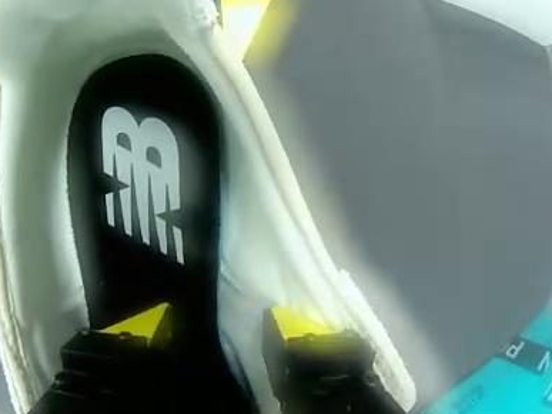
Depth estimate for the spot at pixel (101,236), please. Give it in inches. -> Roughly 3.9 inches.
Depth estimate for the spot at pixel (425,279), please. Give it in inches. -> It's 7.8 inches away.
distance camera the black insole at (141,173)
Give it in inches. -> The depth is 3.9 inches.
